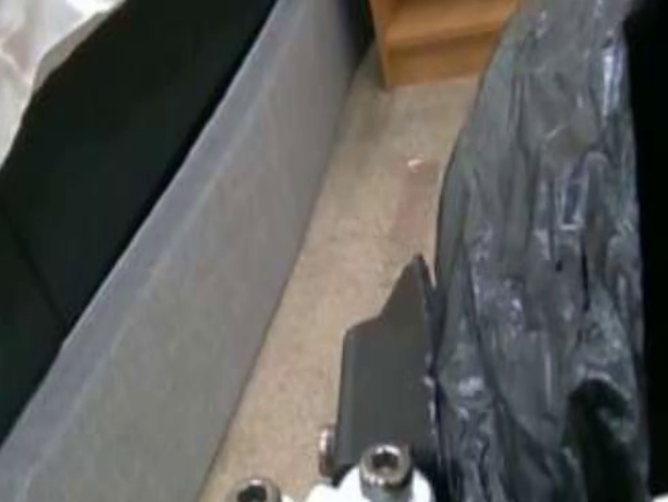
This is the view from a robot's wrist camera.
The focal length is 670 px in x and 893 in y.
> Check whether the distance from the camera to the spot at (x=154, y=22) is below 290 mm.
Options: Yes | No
No
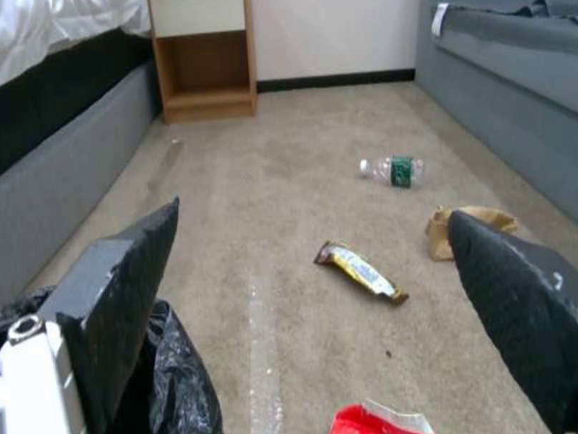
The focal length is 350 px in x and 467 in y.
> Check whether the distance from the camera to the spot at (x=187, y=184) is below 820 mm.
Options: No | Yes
No
